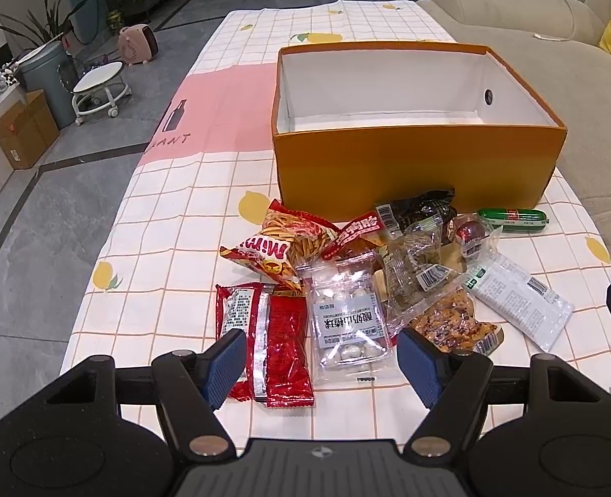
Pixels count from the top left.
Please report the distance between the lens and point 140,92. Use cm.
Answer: 152.1 cm from the camera.
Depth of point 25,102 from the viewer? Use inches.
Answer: It's roughly 47.4 in from the lens.
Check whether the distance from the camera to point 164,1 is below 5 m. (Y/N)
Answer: Y
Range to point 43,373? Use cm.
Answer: About 70.1 cm from the camera.
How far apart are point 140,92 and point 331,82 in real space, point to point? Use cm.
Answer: Best guess: 141.3 cm.
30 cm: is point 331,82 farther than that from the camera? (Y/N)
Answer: Y
